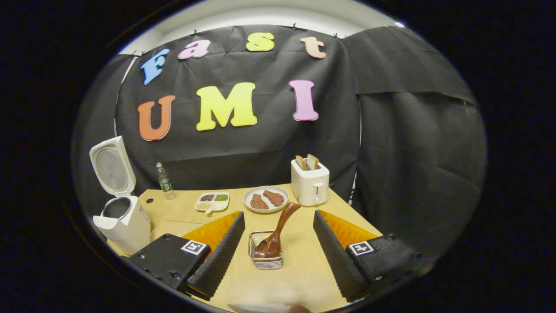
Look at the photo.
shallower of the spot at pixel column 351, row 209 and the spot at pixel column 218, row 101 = The spot at pixel column 351, row 209.
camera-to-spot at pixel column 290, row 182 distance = 89 centimetres.
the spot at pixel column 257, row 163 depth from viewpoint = 82 centimetres.
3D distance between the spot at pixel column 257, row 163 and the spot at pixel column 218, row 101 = 49 centimetres.
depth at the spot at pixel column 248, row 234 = 39 centimetres.
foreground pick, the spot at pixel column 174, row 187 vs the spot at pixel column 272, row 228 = The spot at pixel column 272, row 228.
